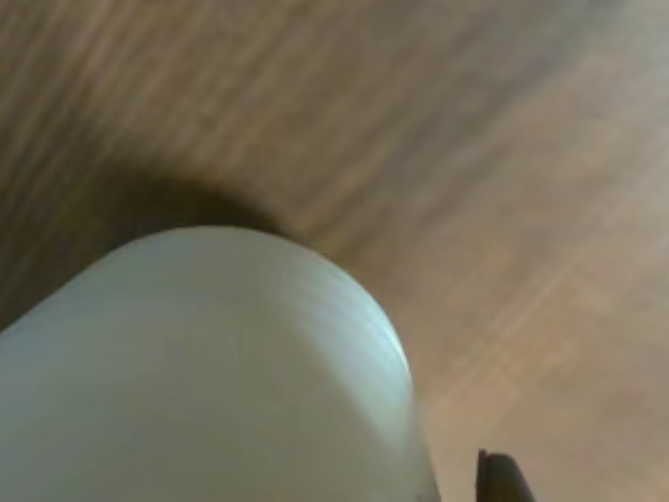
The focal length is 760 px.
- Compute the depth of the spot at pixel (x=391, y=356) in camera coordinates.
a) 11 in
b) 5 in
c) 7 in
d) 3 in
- b
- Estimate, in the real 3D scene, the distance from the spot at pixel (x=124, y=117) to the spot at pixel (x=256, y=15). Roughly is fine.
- 1 in.
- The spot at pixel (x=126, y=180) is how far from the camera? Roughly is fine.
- 5 in.
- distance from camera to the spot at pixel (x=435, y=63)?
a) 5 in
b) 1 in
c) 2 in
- a
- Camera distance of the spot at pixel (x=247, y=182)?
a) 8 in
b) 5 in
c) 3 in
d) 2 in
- b
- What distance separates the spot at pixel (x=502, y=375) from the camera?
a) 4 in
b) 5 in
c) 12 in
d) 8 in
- b
